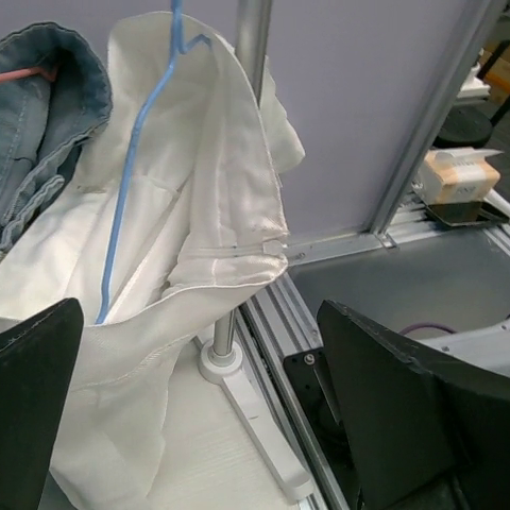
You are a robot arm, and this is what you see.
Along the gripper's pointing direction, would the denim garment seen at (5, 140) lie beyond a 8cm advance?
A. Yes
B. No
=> A
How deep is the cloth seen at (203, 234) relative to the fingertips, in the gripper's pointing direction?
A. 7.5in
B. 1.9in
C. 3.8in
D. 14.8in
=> C
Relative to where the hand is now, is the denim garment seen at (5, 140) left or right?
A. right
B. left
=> B
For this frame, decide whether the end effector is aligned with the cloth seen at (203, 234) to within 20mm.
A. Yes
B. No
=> B
